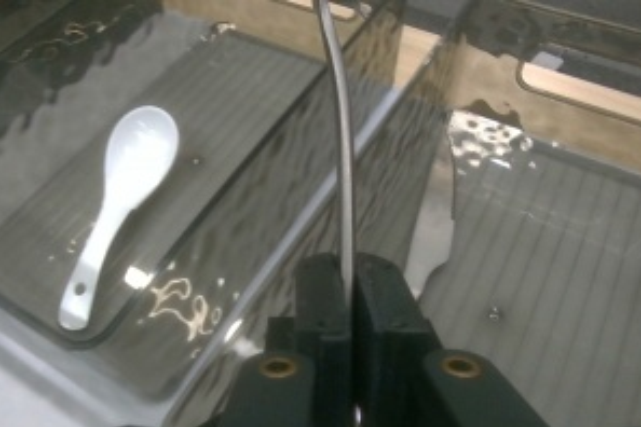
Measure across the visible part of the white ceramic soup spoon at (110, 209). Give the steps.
Physical size: about 12.9 cm
Opposite edges: (58, 315), (161, 109)
Size in the image = sqrt((161 - 58)^2 + (315 - 109)^2) = 230 px
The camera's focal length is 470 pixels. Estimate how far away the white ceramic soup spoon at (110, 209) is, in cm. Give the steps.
Distance from the camera = focal length * physical size / size in the image = 470 * 12.9 / 230 = 26.4 cm
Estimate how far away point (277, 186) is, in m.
0.221
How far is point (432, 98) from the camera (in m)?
0.247
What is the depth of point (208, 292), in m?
0.202
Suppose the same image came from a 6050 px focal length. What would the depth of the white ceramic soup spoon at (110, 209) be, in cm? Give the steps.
Distance from the camera = focal length * physical size / size in the image = 6050 * 12.9 / 230 = 339.3 cm
